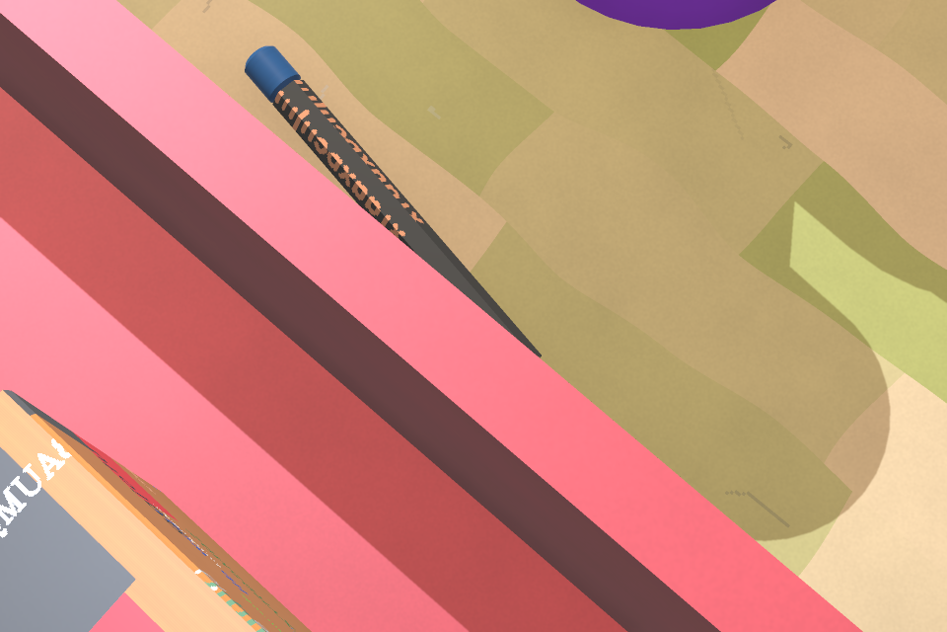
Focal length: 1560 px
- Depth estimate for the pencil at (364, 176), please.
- From the lens, the pencil at (364, 176) is about 31.8 cm away.
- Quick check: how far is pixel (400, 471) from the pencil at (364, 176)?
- Measured point to point, pixel (400, 471) and the pencil at (364, 176) are 6.0 cm apart.
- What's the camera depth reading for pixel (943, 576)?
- The range from the camera to pixel (943, 576) is 30.9 cm.
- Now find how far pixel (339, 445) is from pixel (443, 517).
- Pixel (443, 517) and pixel (339, 445) sit about 2.5 cm from each other.
